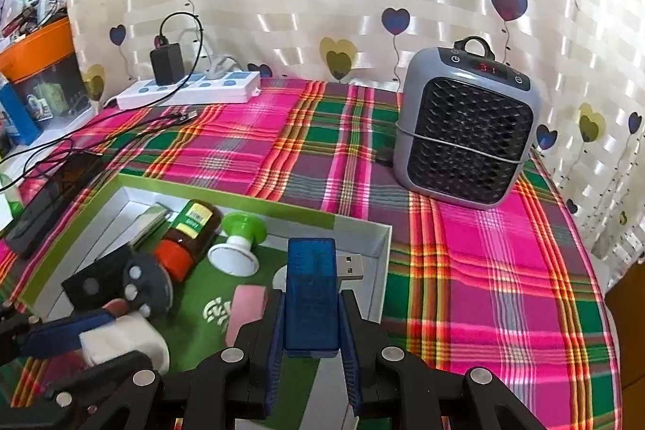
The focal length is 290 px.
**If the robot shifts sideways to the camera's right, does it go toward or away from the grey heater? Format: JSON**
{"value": "toward"}

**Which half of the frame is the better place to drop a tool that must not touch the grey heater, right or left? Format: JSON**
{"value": "left"}

